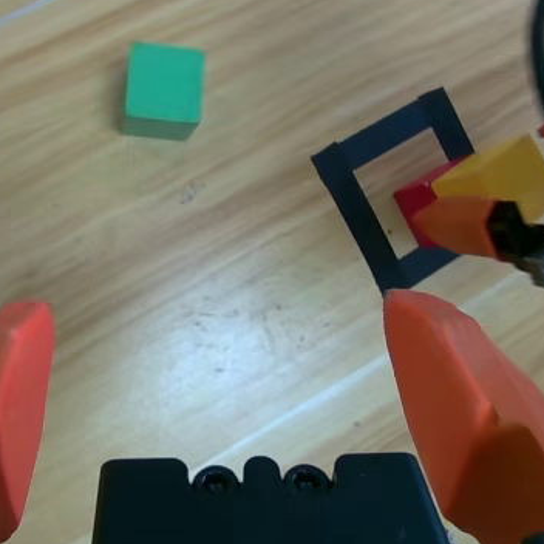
- Before I do anything, I need to know how wide the teal-green cube at x=164, y=85 is.
- Approx. 0.039 m.
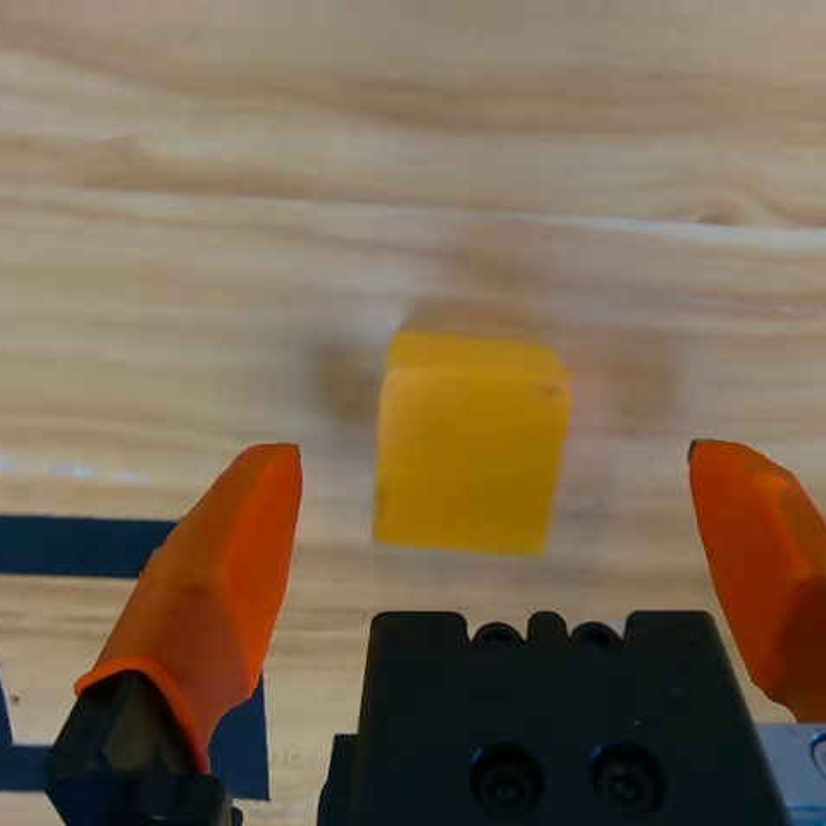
- Before I do anything, I need to know how wide the yellow cube is.
- Approx. 0.038 m.
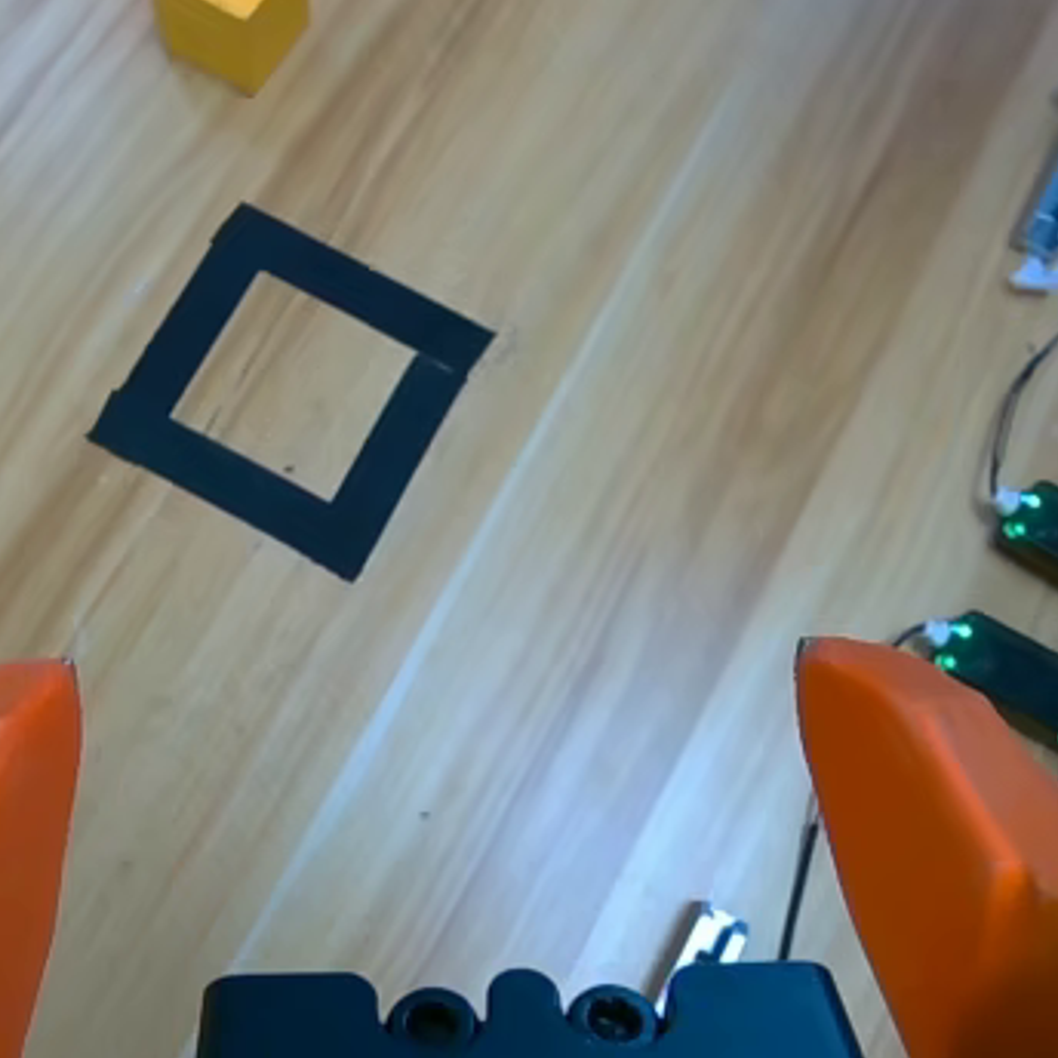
- Before I do anything, I need to know how wide the black tape square is.
- Approx. 0.101 m.
